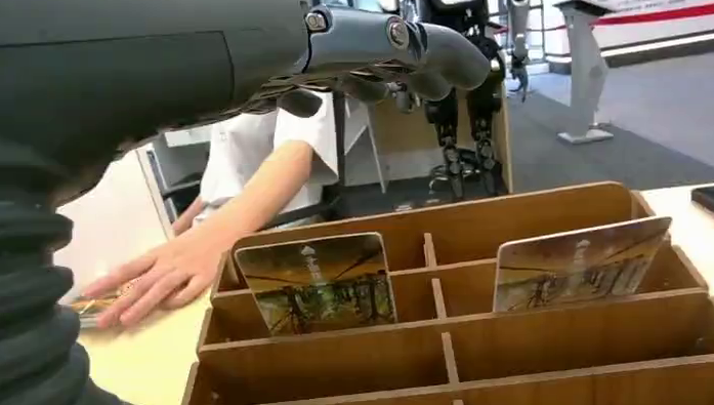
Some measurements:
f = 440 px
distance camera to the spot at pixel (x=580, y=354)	7 inches.
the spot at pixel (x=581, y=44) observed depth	110 inches.
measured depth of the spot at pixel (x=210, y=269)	19 inches.
